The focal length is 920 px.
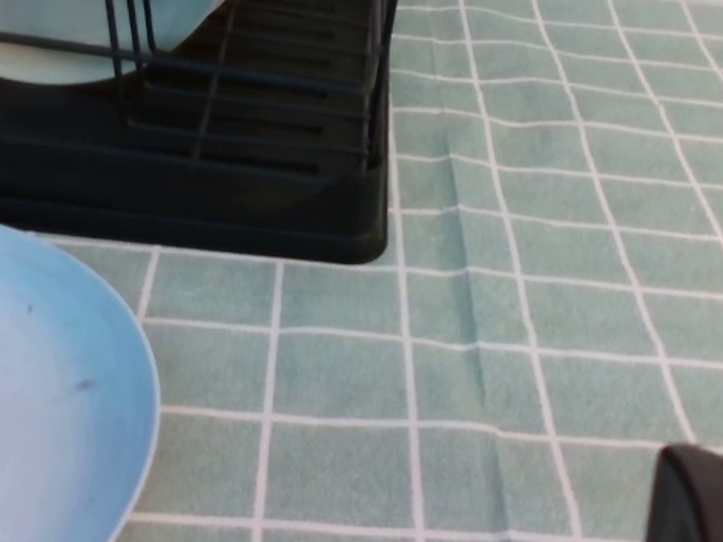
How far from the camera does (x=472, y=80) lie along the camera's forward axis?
18.65 inches

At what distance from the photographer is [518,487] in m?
0.299

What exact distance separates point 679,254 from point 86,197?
242 mm

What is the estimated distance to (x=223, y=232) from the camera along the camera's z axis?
355 millimetres

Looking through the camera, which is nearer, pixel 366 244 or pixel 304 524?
pixel 304 524

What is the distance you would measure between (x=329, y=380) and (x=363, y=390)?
1.2 cm

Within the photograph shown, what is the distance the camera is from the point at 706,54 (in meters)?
0.522

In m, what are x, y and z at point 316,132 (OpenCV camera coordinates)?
(-0.019, -0.060, 0.401)

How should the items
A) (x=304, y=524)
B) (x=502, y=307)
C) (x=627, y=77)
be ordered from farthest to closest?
(x=627, y=77), (x=502, y=307), (x=304, y=524)

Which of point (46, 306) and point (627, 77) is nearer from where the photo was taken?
point (46, 306)

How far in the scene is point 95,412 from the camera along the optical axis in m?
0.295

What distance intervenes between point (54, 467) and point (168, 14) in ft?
0.643

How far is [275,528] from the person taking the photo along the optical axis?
0.909 feet

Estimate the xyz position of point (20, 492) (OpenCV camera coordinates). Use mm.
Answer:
(-100, 65, 274)

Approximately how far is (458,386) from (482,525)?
0.178 ft

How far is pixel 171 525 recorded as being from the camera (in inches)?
10.75

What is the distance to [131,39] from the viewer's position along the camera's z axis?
38.3cm

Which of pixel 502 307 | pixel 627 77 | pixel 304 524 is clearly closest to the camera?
pixel 304 524

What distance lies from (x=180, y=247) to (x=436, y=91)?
17.1 cm

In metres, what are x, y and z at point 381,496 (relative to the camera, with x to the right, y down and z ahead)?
(0.006, 0.070, 0.289)

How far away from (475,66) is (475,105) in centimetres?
3.6

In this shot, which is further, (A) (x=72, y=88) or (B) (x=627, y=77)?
(B) (x=627, y=77)

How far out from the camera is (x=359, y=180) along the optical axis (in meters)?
0.347
